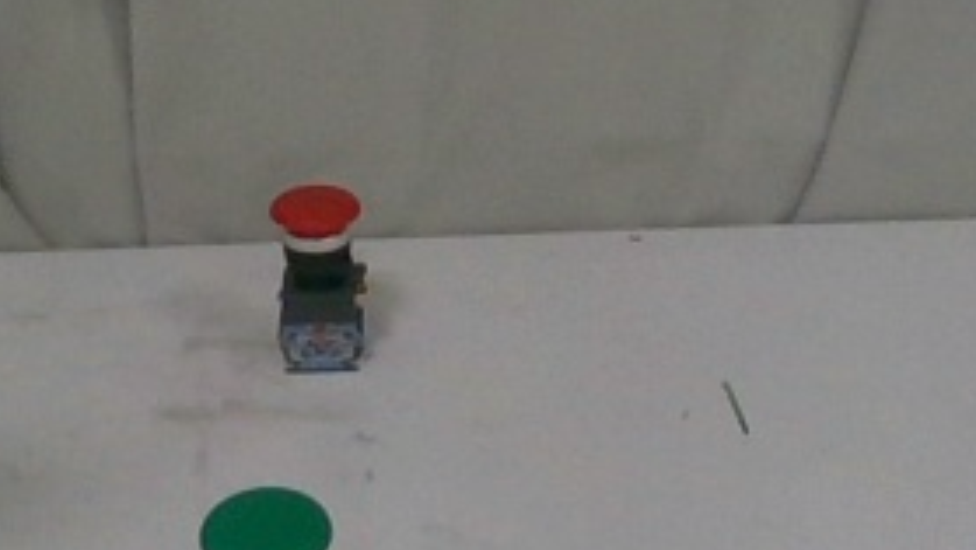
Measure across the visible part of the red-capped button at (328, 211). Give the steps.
True span ≈ 3.8 cm
Edges: (271, 211), (362, 211)
Apparent span = 362 - 271 = 91 px
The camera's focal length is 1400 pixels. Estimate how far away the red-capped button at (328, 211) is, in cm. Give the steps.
Distance = focal length × true span / apparent span = 1400 × 3.8 / 91 = 58.5 cm
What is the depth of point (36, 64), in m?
0.64
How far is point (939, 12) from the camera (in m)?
0.63
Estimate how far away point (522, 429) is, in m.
0.57
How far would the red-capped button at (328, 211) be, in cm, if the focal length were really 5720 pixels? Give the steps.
Distance = focal length × true span / apparent span = 5720 × 3.8 / 91 = 238.9 cm
